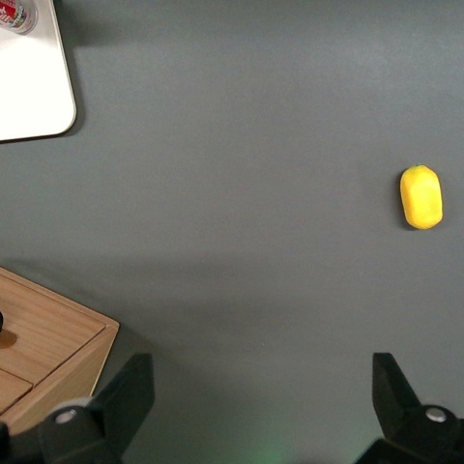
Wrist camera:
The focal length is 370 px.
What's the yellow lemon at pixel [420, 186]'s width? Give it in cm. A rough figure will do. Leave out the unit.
5
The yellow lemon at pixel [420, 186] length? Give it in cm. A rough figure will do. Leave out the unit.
8
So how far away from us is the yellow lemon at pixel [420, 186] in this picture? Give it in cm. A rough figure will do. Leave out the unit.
45
